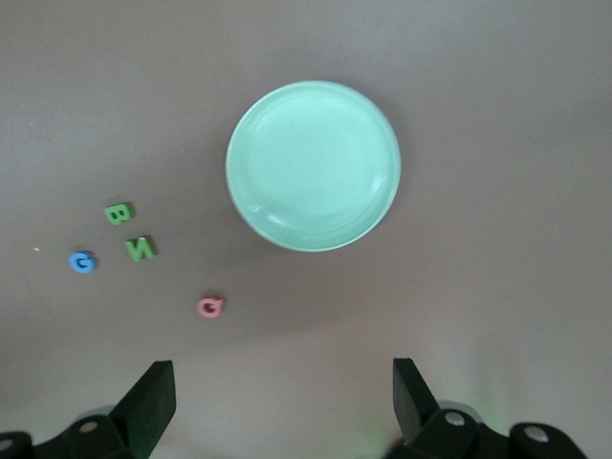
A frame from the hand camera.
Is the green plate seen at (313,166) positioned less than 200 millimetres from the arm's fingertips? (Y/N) N
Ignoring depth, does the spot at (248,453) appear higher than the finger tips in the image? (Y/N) N
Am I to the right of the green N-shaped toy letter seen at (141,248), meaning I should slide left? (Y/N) Y
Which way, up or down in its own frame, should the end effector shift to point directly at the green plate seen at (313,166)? up
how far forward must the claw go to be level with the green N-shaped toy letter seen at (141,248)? 339 millimetres
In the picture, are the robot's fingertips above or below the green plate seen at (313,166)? below
